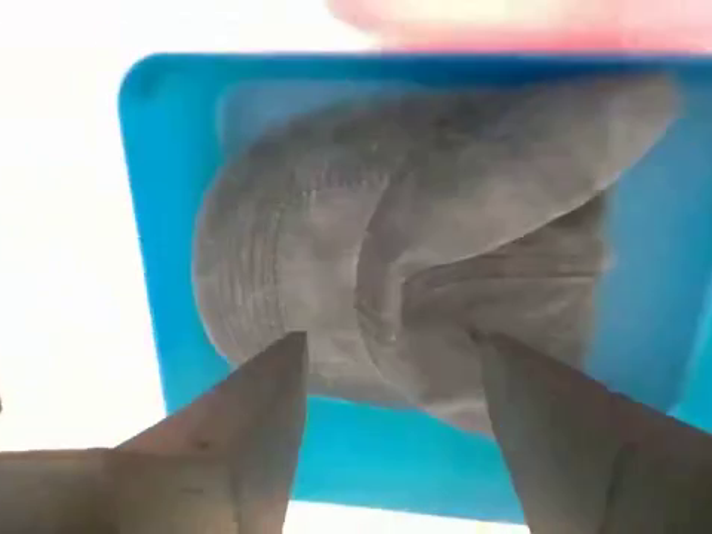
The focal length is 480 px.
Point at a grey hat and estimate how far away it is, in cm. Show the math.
Location: (402, 267)
Edge pixels: (429, 89), (452, 424)
Size in the image = √((452 - 429)² + (424 - 89)²) = 336 px
Real size ≈ 13.9 cm
Distance from the camera = focal length × real size / size in the image = 480 × 13.9 / 336 = 19.9 cm
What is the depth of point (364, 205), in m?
0.187
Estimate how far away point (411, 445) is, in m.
0.228
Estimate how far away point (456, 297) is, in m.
0.192
